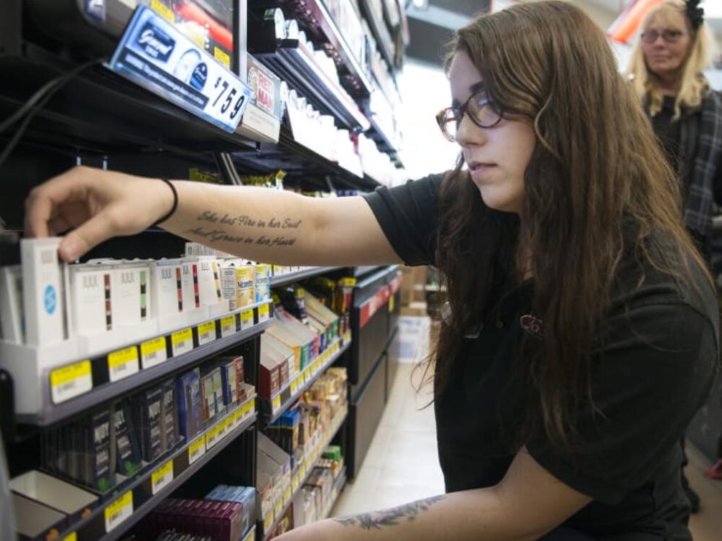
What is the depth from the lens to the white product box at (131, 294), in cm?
89.8
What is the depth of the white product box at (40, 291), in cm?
70.5
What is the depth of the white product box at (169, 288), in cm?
99.2
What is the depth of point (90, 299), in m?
0.80
